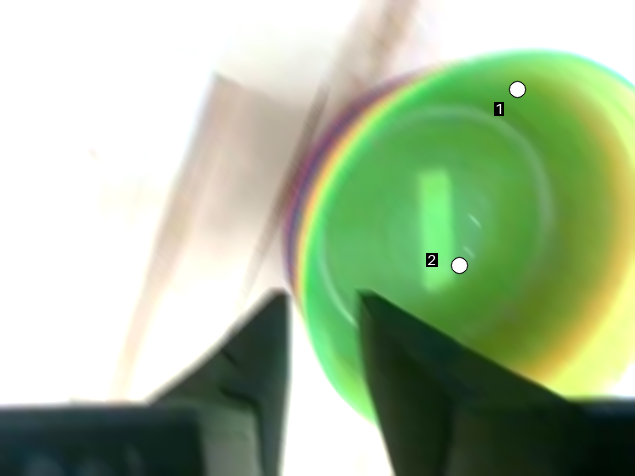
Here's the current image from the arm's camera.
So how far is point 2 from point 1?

About 2.8 in

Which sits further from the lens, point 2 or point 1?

Point 2

